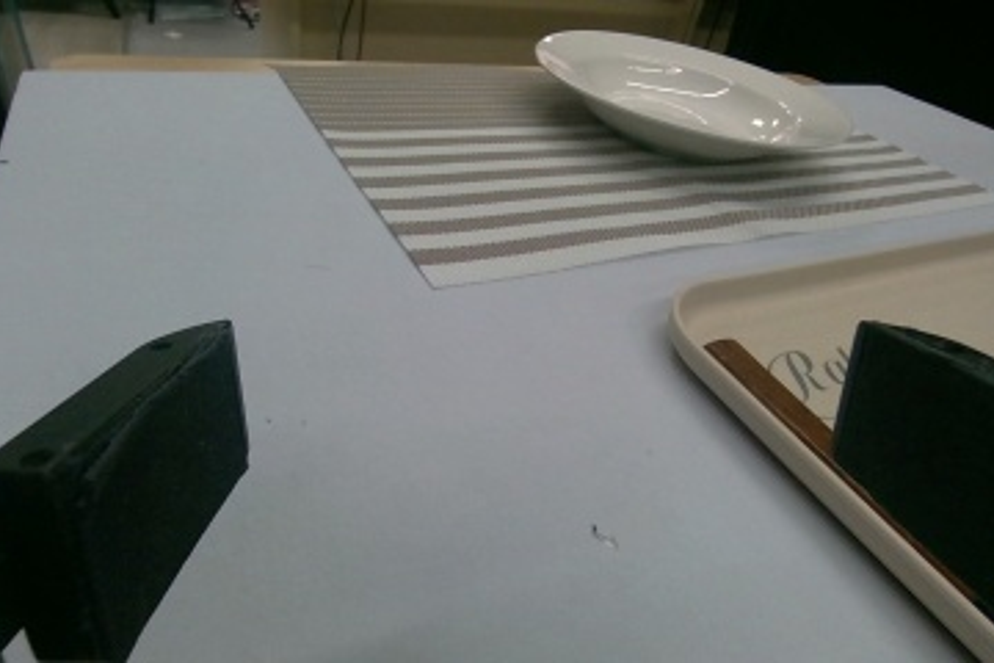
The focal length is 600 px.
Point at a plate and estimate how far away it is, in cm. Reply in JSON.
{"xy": [705, 106], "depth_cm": 45.2}
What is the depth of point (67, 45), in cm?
234.0
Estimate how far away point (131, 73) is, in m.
0.356
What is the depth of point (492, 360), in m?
0.206
